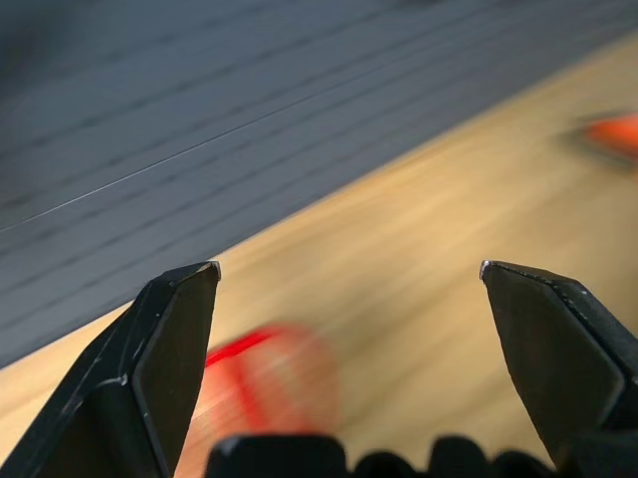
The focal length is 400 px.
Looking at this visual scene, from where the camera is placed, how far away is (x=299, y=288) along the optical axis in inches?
10.82

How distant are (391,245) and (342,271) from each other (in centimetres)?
4.3

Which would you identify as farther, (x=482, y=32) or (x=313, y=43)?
(x=482, y=32)

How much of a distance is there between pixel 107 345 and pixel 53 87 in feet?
0.526

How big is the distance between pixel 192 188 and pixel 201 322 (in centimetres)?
17.2

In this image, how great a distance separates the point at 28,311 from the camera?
239mm

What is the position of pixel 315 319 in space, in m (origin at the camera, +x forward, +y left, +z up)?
(0.260, 0.002, -0.053)

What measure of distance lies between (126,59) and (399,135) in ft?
0.694

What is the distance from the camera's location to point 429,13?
0.862 ft

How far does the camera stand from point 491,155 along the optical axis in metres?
0.346

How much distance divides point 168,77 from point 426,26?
177 mm

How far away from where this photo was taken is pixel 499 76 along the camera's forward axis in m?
0.355

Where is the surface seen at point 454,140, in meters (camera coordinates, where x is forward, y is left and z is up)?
(0.359, -0.123, 0.090)

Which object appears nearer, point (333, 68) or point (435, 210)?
point (333, 68)

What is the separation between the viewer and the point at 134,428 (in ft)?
0.203

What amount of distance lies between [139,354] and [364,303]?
21.2 centimetres

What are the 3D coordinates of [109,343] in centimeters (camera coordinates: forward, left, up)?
(6.6, 3.5, -1.8)

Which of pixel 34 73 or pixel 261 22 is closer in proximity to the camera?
pixel 34 73

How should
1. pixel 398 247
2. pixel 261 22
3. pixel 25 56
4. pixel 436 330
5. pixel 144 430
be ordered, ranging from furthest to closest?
pixel 398 247
pixel 436 330
pixel 261 22
pixel 25 56
pixel 144 430

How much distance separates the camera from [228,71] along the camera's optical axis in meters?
0.214

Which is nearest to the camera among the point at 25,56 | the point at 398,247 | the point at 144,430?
the point at 144,430

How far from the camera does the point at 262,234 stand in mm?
304

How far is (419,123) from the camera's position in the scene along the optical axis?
1.087 ft
